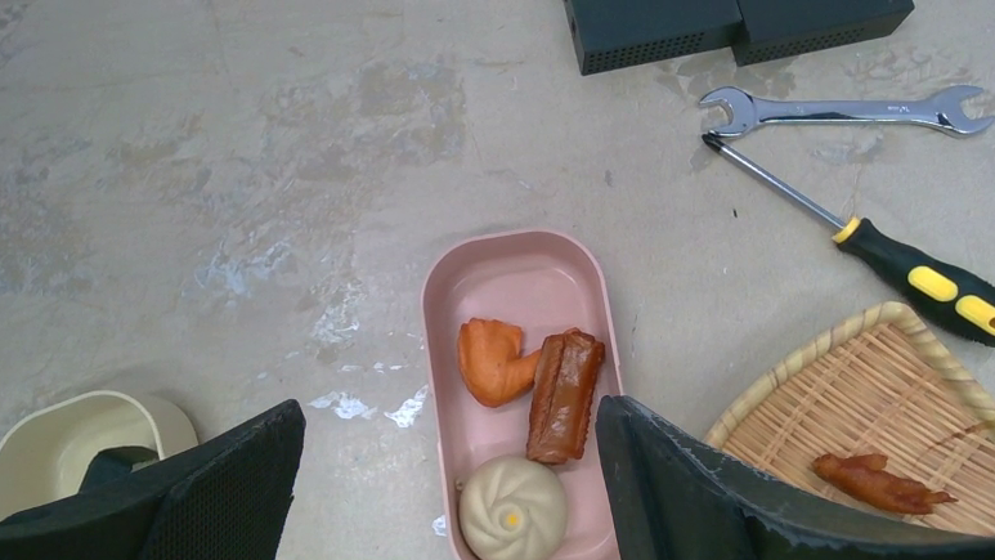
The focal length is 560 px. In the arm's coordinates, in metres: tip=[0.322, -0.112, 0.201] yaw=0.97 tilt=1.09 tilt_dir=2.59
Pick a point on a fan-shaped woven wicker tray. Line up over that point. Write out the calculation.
Fan-shaped woven wicker tray: at (872, 392)
Where the gripper would land: (503, 430)
Error right in the picture ≈ 0.200 m
Error up in the picture ≈ 0.018 m
Picture right, in the arm's axes = (cos(yaw), sin(yaw)) = (cos(0.97), sin(0.97)) = (0.565, 0.825)
Picture up, in the arm's axes = (-sin(yaw), cos(yaw)) = (-0.825, 0.565)
Move = error right × picture right + error up × picture up = 0.200 × (0.565, 0.825) + 0.018 × (-0.825, 0.565) = (0.098, 0.175) m
Target = tip + move = (0.322, -0.112) + (0.098, 0.175) = (0.420, 0.063) m
Distance to move = √(0.098² + 0.175²) = 0.201 m
Lined up already (within 0.02 m)? 0.201 ≥ 0.02, so no
